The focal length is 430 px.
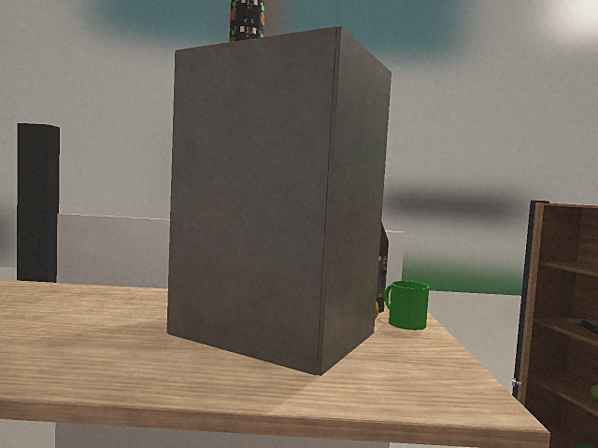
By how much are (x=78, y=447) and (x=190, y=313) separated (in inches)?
46.37

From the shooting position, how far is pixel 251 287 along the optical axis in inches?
30.43

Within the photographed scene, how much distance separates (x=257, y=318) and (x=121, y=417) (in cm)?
26.5

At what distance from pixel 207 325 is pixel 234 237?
0.18 meters

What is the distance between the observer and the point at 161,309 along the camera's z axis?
105.0 cm

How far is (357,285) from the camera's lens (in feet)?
2.74

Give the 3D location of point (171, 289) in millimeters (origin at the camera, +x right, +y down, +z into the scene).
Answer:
(-258, 133, 868)

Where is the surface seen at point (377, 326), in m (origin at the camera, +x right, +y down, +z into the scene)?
(0.185, 0.240, 1.006)

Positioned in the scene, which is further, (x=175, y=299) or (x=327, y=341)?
(x=175, y=299)

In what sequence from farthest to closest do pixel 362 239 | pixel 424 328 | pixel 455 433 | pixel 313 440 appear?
pixel 313 440 → pixel 424 328 → pixel 362 239 → pixel 455 433

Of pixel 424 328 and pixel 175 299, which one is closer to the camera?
pixel 175 299

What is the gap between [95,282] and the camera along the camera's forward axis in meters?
1.56

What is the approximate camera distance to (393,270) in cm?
153.6

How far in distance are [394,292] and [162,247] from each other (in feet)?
2.95

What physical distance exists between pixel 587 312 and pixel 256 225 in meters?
1.65

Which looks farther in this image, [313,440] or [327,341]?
[313,440]

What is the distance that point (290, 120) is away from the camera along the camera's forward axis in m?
0.72

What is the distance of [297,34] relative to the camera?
70.7 cm

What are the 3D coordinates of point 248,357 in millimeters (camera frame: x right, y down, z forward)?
(-93, 242, 782)

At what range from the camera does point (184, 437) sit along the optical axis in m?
1.60

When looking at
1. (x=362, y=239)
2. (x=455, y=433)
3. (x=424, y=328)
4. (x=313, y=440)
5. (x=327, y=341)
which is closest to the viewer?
(x=455, y=433)

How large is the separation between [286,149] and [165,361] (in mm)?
420

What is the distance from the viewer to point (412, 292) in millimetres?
983
